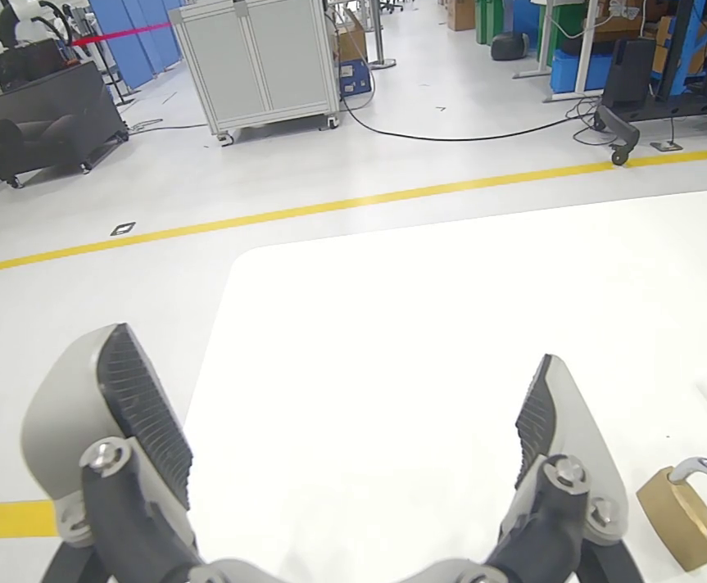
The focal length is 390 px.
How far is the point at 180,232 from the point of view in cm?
214.1

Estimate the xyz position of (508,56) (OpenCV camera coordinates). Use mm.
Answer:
(1400, -2117, 3743)

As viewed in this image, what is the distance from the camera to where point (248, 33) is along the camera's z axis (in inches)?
105.87

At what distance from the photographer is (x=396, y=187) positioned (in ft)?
7.085

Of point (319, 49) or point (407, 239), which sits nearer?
point (407, 239)

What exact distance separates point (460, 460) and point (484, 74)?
3.914 meters

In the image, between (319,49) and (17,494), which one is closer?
(17,494)

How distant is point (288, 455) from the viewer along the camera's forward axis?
0.262m

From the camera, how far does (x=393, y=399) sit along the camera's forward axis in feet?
0.941

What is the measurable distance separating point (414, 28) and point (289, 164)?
14.018 feet

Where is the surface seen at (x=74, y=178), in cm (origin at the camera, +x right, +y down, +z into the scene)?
(-225.7, -91.3, 319.7)

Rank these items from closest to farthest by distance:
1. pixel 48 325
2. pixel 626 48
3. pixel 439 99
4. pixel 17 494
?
pixel 17 494
pixel 48 325
pixel 626 48
pixel 439 99

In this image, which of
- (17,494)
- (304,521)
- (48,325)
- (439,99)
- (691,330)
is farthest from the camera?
(439,99)

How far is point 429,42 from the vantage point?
4.818m

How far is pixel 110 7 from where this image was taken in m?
5.706

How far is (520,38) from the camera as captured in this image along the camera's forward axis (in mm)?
3653

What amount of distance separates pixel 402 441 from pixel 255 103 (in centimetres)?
315.3

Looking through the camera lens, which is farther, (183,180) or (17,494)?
(183,180)

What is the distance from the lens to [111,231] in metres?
2.299

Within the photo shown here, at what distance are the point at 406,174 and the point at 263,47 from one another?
4.597 ft

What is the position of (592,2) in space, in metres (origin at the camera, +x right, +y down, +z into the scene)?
(1.366, -1.659, 2.325)

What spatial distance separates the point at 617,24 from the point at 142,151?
3.555 metres

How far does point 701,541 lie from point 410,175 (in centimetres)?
220.5
